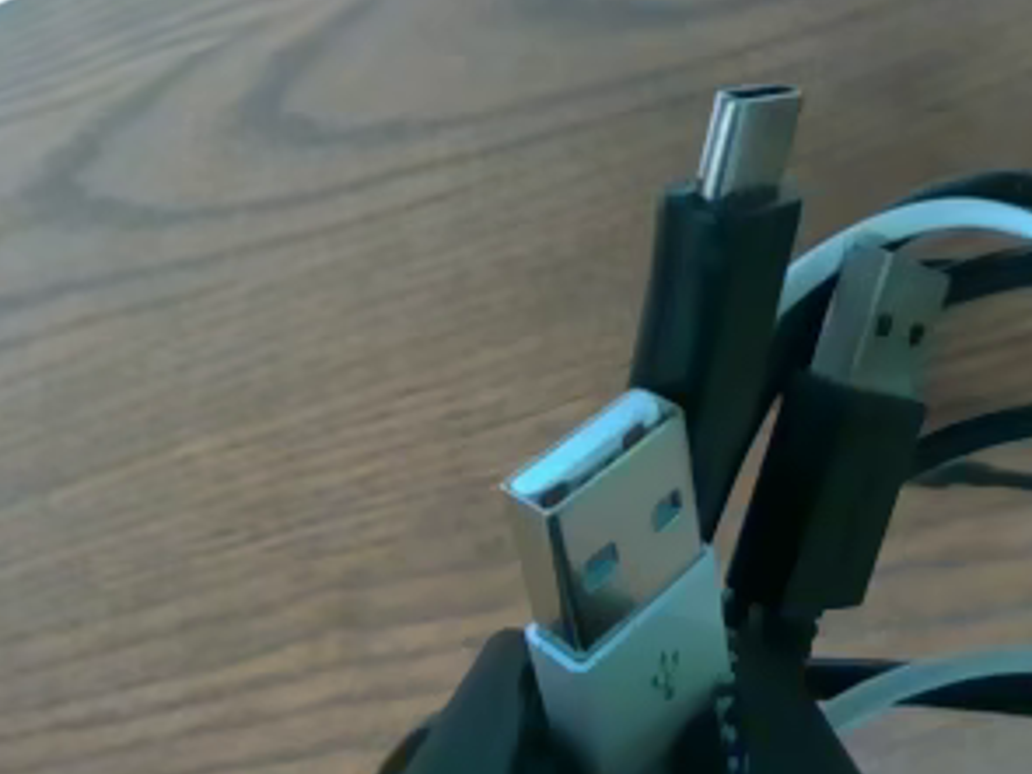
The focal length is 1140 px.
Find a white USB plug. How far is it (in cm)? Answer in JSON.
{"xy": [617, 562], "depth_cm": 7.6}
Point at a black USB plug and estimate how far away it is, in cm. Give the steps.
Location: (851, 411)
Endpoints: (790, 619), (899, 257)
Apparent size = √((899 - 790)² + (619 - 257)²) = 378 px
Real size ≈ 3.5 cm
Distance = focal length · real size / apparent size = 1140 · 3.5 / 378 = 10.6 cm
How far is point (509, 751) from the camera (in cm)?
7.2
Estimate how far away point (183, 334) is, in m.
0.377
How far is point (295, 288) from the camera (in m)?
0.371
